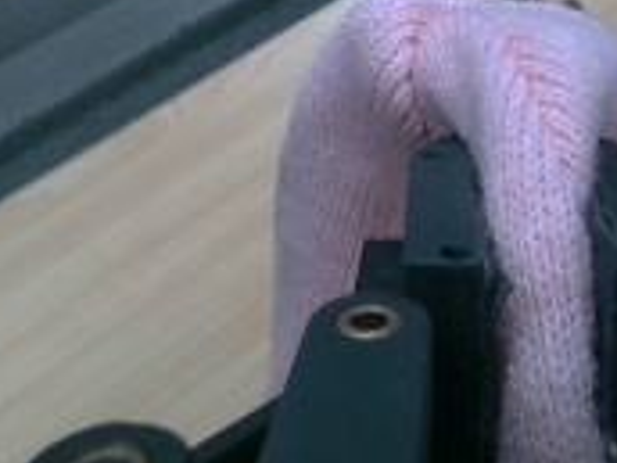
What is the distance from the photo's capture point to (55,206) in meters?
0.521

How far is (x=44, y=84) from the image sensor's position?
5.081 feet

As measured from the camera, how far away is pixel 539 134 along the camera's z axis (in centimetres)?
9.0

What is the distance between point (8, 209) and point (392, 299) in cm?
49.2

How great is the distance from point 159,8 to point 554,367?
5.369 feet

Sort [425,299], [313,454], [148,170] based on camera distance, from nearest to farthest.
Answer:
[313,454]
[425,299]
[148,170]

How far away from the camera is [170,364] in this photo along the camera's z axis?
0.434 m

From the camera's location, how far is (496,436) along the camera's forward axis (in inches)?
3.38

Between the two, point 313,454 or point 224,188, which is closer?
point 313,454

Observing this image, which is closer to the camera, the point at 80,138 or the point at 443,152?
the point at 443,152

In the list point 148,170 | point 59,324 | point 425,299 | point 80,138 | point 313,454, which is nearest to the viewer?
point 313,454

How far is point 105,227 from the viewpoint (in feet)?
1.642

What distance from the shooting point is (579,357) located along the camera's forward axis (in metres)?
0.082

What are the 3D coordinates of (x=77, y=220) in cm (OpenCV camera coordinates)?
(-13.8, -0.8, 50.9)

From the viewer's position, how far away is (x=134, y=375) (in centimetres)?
43.5

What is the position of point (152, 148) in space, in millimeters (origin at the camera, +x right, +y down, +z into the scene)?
(-100, -55, 533)

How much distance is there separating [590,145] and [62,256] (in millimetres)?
441

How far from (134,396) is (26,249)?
133mm

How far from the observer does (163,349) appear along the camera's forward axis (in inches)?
17.30

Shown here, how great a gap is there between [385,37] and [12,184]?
138.5cm

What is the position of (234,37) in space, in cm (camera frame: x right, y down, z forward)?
(-13.7, -37.3, 151.4)

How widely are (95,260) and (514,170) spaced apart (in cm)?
42.5

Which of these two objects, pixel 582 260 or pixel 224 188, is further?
pixel 224 188
